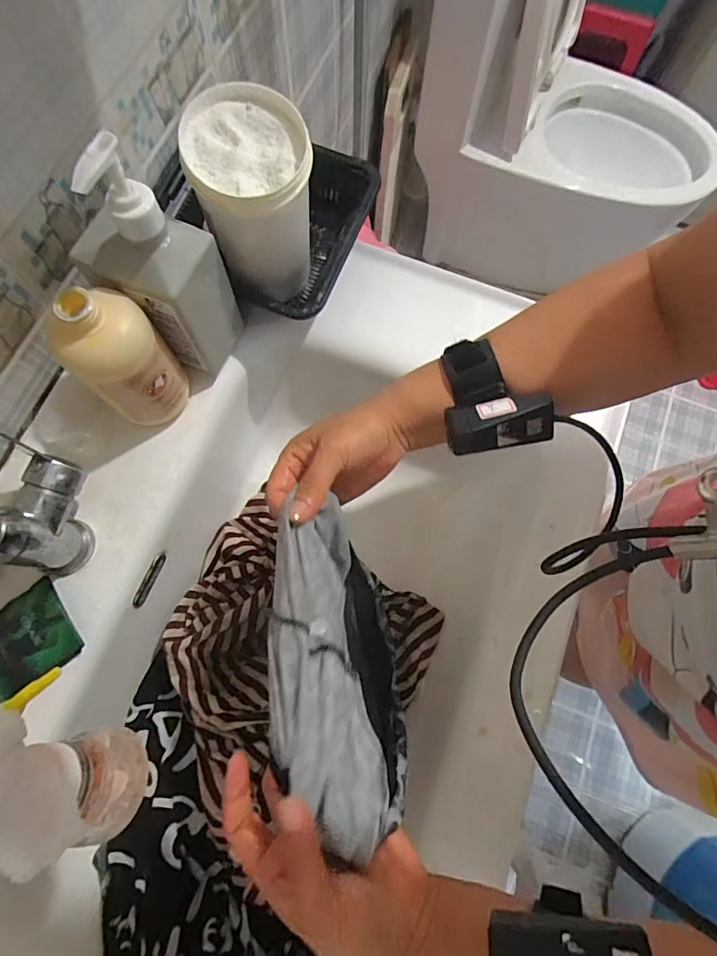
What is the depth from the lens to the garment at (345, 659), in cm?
33.2
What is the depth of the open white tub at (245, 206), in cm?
39.9
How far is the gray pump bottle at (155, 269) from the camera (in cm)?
35.0
